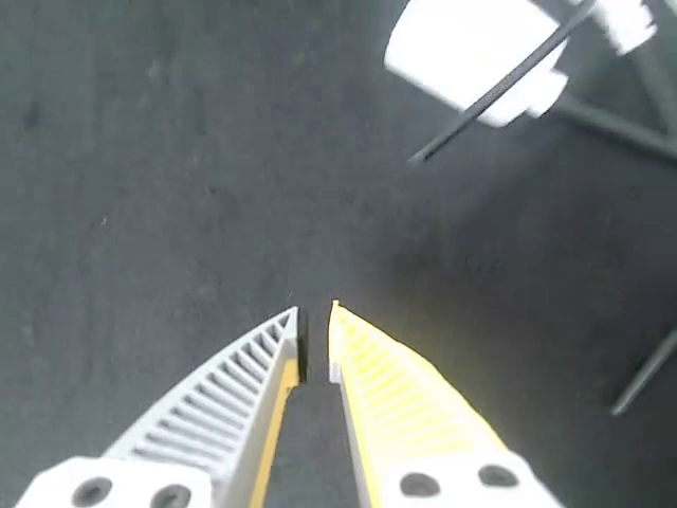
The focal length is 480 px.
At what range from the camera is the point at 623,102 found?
164 mm

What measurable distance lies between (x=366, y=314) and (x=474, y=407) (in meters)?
0.05

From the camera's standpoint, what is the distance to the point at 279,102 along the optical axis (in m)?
0.17

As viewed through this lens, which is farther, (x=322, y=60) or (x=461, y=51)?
(x=322, y=60)

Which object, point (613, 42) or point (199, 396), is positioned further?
point (613, 42)

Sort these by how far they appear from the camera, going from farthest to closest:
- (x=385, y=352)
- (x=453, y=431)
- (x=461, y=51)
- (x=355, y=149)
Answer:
(x=355, y=149)
(x=461, y=51)
(x=385, y=352)
(x=453, y=431)

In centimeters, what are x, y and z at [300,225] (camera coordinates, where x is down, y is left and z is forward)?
(-0.8, 0.9, 17.2)

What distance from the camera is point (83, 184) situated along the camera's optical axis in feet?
0.59

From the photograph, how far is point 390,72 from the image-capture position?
170 mm

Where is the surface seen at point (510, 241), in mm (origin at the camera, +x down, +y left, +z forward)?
(-2, -63, 165)

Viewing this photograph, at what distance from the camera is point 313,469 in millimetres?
169

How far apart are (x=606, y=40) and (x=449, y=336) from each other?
114 millimetres

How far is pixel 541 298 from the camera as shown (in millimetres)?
164

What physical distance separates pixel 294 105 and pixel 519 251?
0.09m

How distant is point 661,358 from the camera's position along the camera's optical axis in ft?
0.53

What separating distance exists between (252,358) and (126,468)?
4.0 centimetres

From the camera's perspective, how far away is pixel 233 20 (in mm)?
176

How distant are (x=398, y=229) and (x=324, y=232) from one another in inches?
1.03

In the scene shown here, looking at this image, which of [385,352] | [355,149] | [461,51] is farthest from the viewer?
[355,149]

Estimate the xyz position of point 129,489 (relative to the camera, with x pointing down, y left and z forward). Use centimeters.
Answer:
(3.4, 2.8, 6.9)

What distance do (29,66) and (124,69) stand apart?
0.04 meters

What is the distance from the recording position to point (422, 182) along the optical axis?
0.553ft

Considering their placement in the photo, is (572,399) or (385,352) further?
(572,399)
